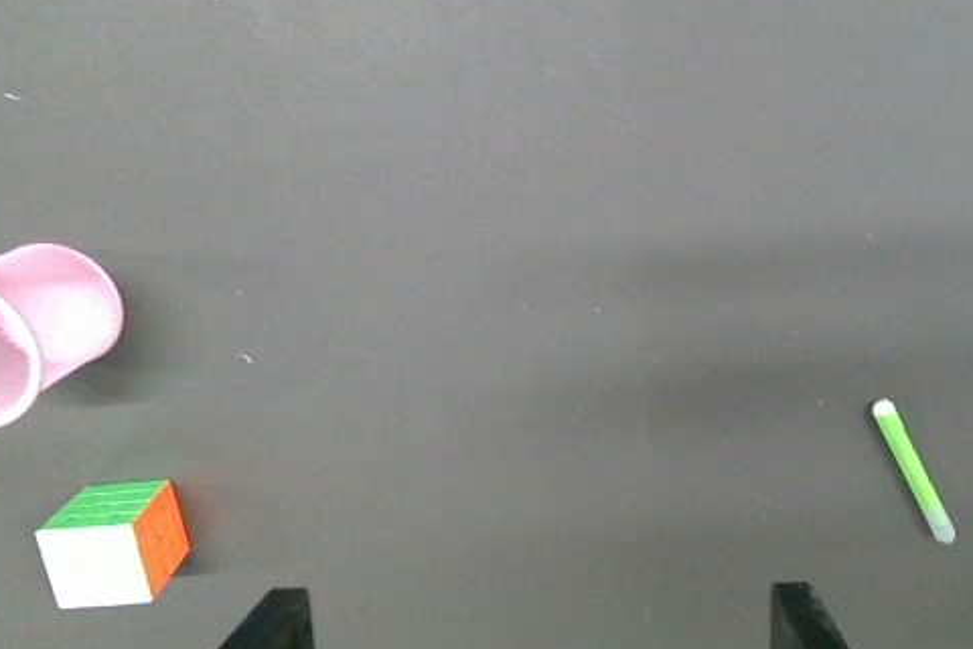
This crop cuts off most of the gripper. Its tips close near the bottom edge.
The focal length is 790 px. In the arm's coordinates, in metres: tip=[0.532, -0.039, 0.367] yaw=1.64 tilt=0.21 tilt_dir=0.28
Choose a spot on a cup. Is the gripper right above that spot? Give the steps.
Cup: at (35, 311)
Spot straight below the gripper: (552, 269)
Error right in the image ~ -0.286 m
Error up in the image ~ 0.004 m
Image right, in the arm's axes = (cos(yaw), sin(yaw)) = (cos(1.64), sin(1.64)) = (-0.069, 0.998)
Image up, in the arm's axes = (-sin(yaw), cos(yaw)) = (-0.998, -0.069)
Move = error right * image right + error up * image up = -0.286 * (-0.069, 0.998) + 0.004 * (-0.998, -0.069) = (0.016, -0.286) m
New position = tip + move = (0.532, -0.039) + (0.016, -0.286) = (0.548, -0.325) m
Distance to move = sqrt(0.016**2 + (-0.286)**2) = 0.286 m
Lined up (within 0.02 m)? 0.286 >= 0.02, so no
